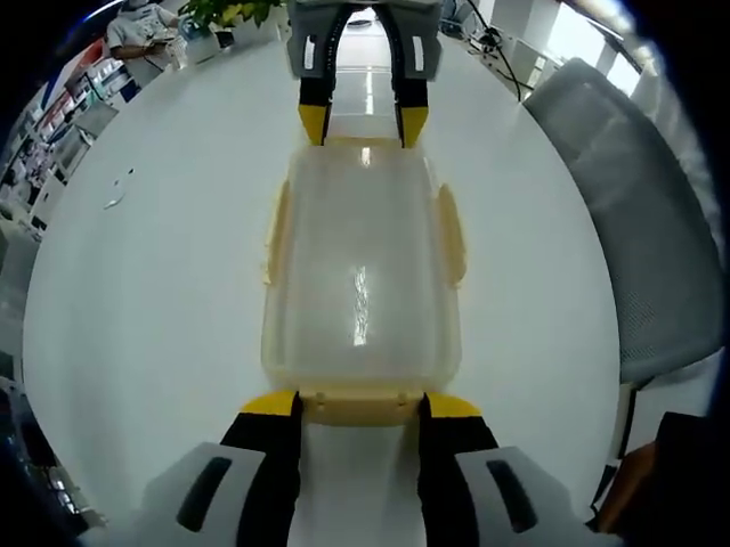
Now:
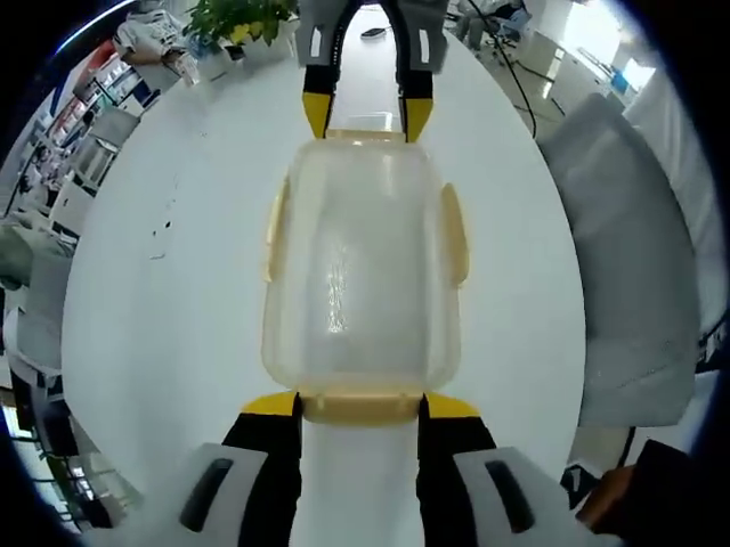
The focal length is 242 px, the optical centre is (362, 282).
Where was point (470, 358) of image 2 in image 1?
[499, 278]
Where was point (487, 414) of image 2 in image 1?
[533, 362]
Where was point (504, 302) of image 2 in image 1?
[523, 216]
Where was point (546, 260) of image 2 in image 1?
[555, 186]
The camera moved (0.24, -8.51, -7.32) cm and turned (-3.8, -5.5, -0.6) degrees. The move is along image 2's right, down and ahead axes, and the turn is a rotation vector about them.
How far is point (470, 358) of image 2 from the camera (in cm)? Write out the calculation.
Same point in image 1: (499, 278)
Lens distortion: too large to triangulate
Estimated depth ≈ 20.9 cm
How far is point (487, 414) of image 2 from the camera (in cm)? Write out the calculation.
Same point in image 1: (533, 362)
Lens distortion: too large to triangulate
Estimated depth ≈ 19.2 cm
